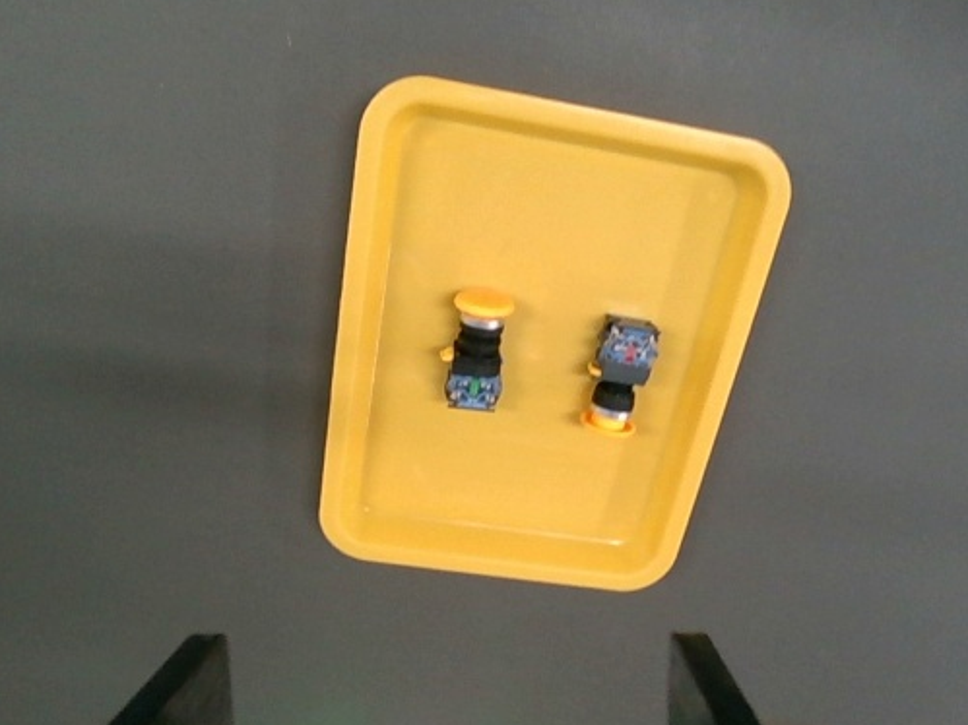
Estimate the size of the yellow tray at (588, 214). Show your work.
True size ≈ 33.3 cm
Opposite edges: (498, 574), (585, 109)
Size in pixels = √((585 - 498)² + (574 - 109)²) = 473 px
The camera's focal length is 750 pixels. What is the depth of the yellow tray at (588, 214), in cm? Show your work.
Distance from the camera = focal length · true size / size in pixels = 750 · 33.3 / 473 = 52.8 cm
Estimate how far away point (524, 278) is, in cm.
50.2
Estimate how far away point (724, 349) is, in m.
0.502
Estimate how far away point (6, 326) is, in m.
0.504
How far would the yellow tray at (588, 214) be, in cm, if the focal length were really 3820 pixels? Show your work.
Distance from the camera = focal length · true size / size in pixels = 3820 · 33.3 / 473 = 268.9 cm
